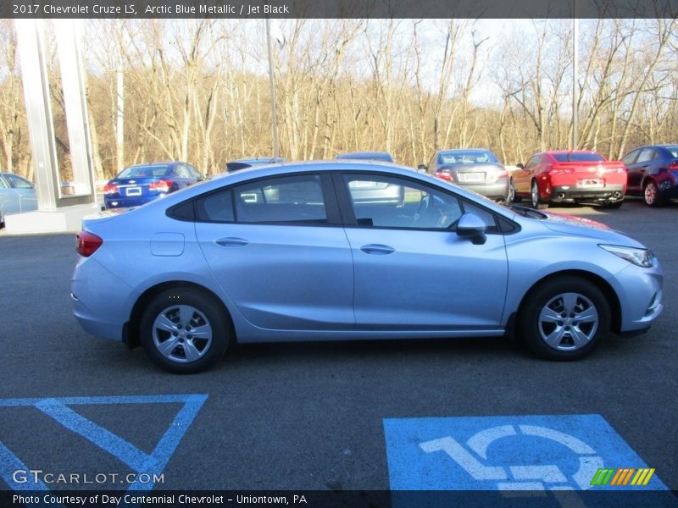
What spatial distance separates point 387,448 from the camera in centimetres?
323

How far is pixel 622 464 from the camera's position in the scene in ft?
9.87

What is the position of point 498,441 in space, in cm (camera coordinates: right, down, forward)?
(90, 106, 326)

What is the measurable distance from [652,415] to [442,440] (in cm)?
135

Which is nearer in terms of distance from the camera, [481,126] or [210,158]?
[210,158]

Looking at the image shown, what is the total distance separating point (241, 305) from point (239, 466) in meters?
1.48

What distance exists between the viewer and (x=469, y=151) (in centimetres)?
1562

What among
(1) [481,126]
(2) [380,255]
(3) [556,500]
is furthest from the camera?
(1) [481,126]

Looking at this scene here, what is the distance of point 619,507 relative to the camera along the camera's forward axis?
8.79ft

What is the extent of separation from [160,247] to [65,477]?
179cm

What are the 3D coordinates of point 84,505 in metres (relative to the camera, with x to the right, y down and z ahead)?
(-1.23, 1.22, 2.79)

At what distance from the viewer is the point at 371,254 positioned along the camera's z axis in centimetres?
431

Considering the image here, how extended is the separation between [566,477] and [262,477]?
1.54 meters

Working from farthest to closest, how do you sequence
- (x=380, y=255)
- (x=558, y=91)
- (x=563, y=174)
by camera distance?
1. (x=558, y=91)
2. (x=563, y=174)
3. (x=380, y=255)

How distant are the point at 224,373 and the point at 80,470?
57.6 inches

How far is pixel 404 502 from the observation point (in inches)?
108

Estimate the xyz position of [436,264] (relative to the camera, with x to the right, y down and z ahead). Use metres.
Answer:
(0.73, 0.08, 4.32)

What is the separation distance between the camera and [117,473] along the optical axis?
3.06 metres

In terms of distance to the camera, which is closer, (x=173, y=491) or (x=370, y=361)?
(x=173, y=491)

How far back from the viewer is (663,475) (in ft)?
9.50

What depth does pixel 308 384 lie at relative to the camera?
165 inches

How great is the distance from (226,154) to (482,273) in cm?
4077

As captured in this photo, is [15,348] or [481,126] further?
[481,126]
